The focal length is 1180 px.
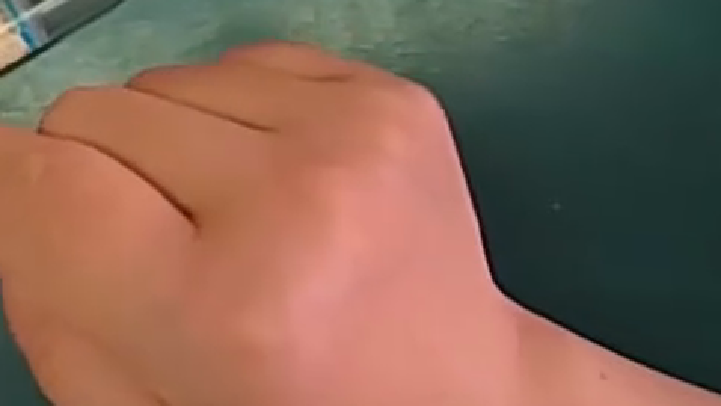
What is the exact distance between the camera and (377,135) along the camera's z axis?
18.6 cm

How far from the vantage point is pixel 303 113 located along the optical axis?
0.607 feet

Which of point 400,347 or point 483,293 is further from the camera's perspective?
point 483,293

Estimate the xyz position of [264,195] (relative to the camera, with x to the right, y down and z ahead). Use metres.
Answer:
(-0.014, -0.001, 0.171)

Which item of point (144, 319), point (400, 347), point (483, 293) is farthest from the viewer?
point (483, 293)

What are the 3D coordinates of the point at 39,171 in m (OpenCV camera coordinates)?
(-0.046, -0.005, 0.170)

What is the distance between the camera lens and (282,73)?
0.201m

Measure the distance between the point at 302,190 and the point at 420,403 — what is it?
50mm

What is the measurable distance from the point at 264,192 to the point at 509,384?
6.7 cm

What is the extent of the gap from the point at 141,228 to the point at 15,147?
2.4 cm

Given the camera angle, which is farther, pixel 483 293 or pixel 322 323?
pixel 483 293

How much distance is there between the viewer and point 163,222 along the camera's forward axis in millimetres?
168

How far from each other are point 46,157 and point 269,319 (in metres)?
0.041

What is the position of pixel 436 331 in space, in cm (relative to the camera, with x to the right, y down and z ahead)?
(1.3, 2.2, 20.1)

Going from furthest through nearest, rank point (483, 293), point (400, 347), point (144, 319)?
1. point (483, 293)
2. point (400, 347)
3. point (144, 319)

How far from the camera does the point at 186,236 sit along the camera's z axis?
0.552ft

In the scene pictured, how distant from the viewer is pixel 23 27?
9.50 inches

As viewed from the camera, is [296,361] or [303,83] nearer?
[296,361]

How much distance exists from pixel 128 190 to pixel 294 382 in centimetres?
3.6

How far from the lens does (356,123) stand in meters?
0.185

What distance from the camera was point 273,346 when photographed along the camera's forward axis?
16.5 cm

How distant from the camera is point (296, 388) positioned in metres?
0.169
